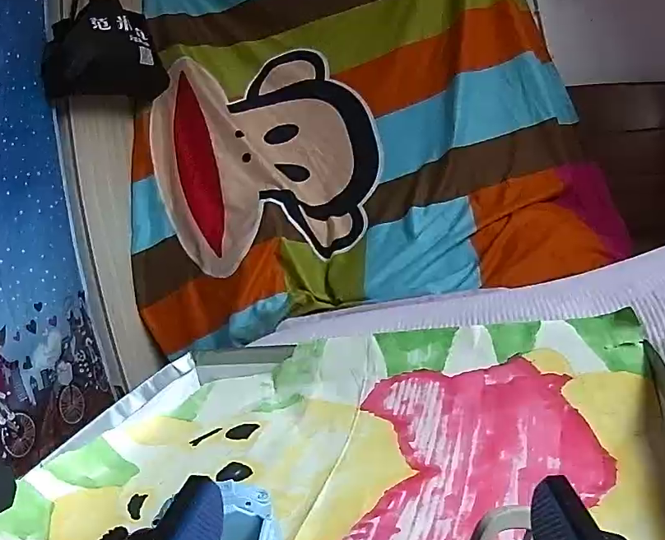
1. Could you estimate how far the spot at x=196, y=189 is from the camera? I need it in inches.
Approximately 53.9 inches.
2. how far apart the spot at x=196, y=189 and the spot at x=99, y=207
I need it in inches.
About 10.9 inches, straight-line.
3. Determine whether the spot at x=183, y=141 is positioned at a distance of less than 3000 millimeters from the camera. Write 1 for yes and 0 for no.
1
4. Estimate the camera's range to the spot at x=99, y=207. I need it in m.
The spot at x=99, y=207 sits about 1.286 meters away.
